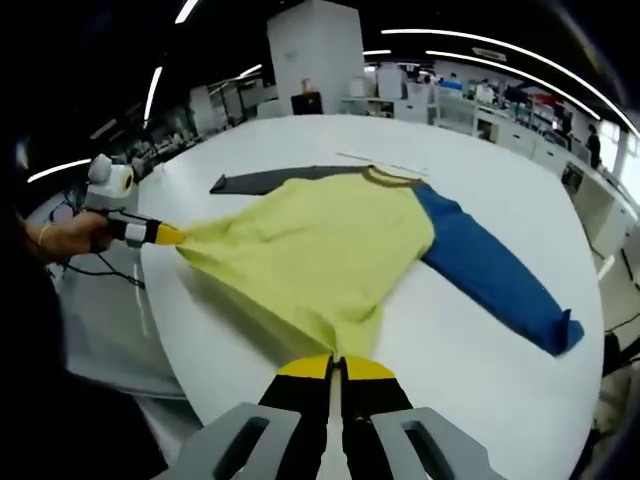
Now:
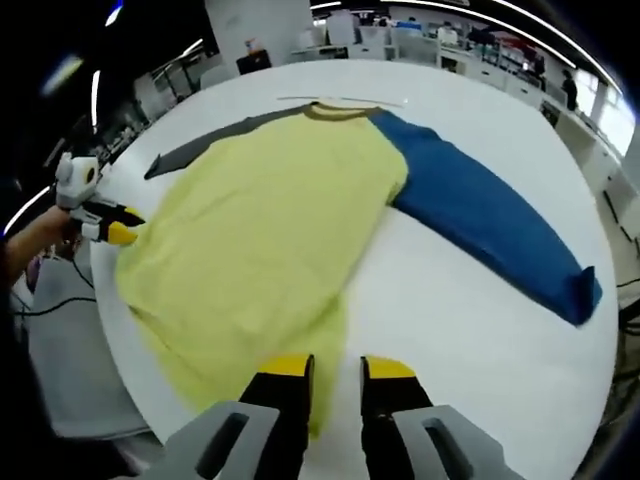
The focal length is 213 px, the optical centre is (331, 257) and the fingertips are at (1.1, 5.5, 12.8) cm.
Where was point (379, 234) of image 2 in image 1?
[407, 279]
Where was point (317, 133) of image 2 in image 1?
[370, 194]
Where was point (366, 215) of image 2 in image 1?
[399, 264]
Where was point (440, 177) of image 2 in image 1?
[457, 242]
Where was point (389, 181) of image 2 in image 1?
[419, 242]
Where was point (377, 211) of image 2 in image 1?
[408, 262]
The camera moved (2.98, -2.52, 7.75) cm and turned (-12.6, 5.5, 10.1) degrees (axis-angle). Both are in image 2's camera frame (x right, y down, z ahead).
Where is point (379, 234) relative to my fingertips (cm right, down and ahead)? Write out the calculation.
In image 1: (407, 279)
Lens distortion: too large to triangulate
Depth by eye ≈ 17.0 cm
Right of the camera ≈ 4.0 cm
Down from the camera ≈ -1.8 cm
Offset = (right, down, depth) - fingertips = (4.0, -1.8, 17.0) - (1.1, 5.5, 12.8) = (2.9, -7.3, 4.2) cm
Between the fingers? no
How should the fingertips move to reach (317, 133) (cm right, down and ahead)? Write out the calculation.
In image 1: (370, 194)
Lens distortion: too large to triangulate
Depth by eye ≈ 25.6 cm
Right of the camera ≈ -1.9 cm
Down from the camera ≈ -17.0 cm
Offset = (right, down, depth) - fingertips = (-1.9, -17.0, 25.6) - (1.1, 5.5, 12.8) = (-3.0, -22.5, 12.8) cm
Between the fingers? no
